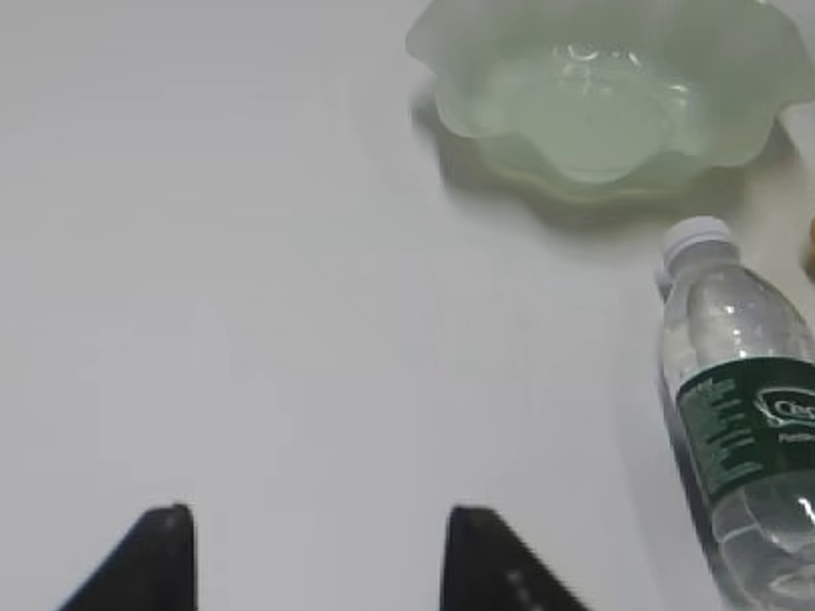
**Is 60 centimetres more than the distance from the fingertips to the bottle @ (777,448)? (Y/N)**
Y.

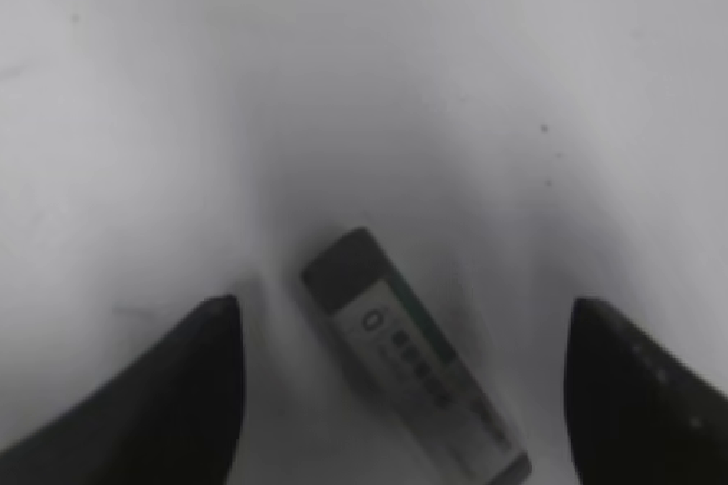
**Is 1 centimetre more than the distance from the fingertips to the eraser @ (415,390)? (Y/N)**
N.

